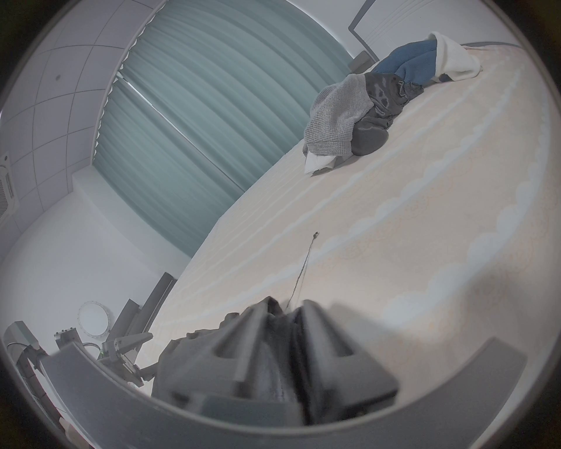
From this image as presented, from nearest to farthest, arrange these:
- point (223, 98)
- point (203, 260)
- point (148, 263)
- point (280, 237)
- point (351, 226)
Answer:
point (351, 226) < point (280, 237) < point (203, 260) < point (223, 98) < point (148, 263)

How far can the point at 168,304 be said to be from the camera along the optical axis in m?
0.590

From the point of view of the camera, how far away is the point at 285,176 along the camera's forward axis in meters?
0.501

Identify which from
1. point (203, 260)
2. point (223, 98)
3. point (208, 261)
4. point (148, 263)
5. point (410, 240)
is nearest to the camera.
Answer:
point (410, 240)

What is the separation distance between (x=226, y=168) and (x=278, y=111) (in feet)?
2.488

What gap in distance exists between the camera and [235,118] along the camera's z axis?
3.914 ft

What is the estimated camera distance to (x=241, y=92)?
1.054m

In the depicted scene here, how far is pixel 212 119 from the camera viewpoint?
3.920 ft

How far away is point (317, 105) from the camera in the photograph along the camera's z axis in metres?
0.265

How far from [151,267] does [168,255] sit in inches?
13.53

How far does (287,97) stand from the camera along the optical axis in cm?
107.8

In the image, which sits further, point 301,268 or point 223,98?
point 223,98

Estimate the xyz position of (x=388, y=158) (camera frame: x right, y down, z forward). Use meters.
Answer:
(0.132, -0.082, 0.152)

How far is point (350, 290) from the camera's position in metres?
0.094

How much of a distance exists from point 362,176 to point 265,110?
1.394 metres

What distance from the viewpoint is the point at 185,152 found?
1.377 metres

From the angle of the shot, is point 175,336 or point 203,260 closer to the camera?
point 175,336

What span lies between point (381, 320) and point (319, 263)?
0.073 meters

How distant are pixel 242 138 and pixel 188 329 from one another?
149.4 cm

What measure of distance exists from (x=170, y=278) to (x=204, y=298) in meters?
2.290

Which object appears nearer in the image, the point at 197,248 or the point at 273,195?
the point at 273,195

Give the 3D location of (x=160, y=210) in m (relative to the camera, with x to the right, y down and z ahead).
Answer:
(-1.719, -0.202, 1.812)

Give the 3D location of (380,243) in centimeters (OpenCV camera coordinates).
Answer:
(7.5, 1.4, 10.0)
